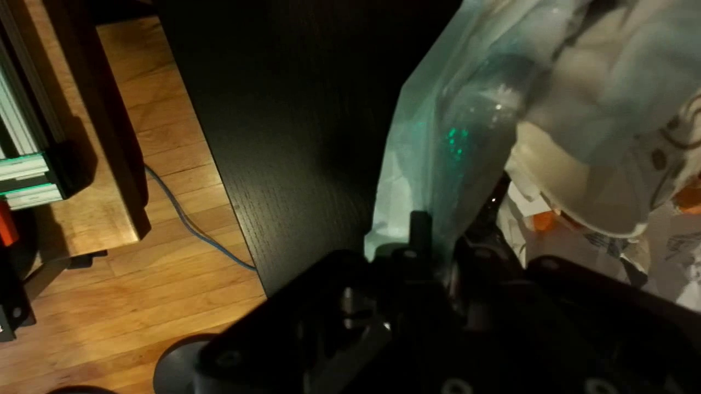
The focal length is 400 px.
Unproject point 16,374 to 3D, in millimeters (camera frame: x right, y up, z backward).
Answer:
(-1037, -540, -1237)

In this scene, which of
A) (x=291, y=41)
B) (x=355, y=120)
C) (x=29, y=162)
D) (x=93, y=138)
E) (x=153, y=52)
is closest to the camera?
(x=29, y=162)

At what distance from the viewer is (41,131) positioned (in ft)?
0.952

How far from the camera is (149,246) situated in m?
1.149

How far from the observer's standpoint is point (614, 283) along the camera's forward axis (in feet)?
0.373

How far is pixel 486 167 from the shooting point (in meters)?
0.141

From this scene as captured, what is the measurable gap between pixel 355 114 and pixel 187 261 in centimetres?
96.1

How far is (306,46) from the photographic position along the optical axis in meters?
0.373

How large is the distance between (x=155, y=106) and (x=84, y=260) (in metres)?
0.737

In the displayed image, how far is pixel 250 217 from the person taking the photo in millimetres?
422

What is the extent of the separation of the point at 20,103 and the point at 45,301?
1.159 meters

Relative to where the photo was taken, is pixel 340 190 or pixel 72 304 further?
pixel 72 304

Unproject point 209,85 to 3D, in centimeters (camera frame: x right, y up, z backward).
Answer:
(-13.4, 10.6, -37.5)

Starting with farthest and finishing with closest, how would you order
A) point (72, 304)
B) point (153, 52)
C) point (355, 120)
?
point (72, 304), point (153, 52), point (355, 120)

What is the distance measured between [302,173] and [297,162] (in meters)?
0.013

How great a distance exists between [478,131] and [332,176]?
0.940 ft

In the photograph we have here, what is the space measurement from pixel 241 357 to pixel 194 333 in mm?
1324

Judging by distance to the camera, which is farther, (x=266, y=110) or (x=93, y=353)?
(x=93, y=353)

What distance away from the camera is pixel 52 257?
0.342 m

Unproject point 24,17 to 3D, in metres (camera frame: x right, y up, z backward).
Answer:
(-0.233, 0.129, -0.286)

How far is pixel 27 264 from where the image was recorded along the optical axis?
0.319 m

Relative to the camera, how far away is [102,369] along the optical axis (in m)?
1.257

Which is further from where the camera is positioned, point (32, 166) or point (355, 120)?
point (355, 120)
